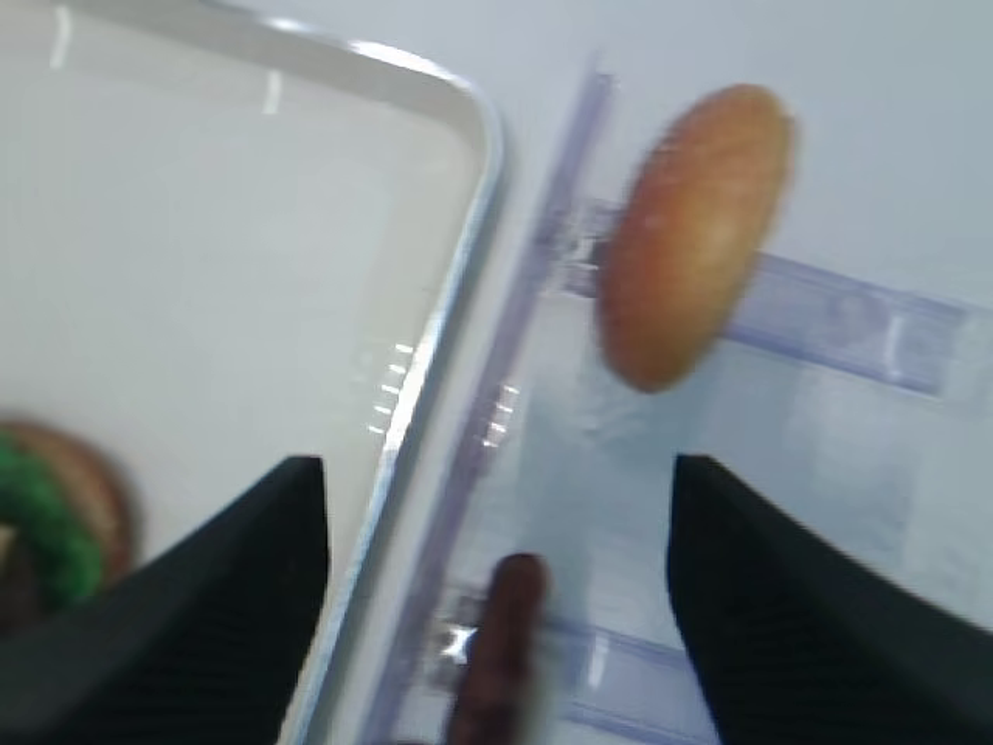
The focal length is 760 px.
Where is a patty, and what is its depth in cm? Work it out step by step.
Position in the image: (497, 646)
Opposite edges: (468, 645), (534, 657)
Apparent span = √((534 − 468)² + (657 − 645)²) = 67 px
True span ≈ 2.3 cm
Depth = focal length × true span / apparent span = 760 × 2.3 / 67 = 26.1 cm
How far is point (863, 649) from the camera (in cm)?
6.7
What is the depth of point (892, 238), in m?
0.27
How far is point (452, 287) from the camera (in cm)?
26.2
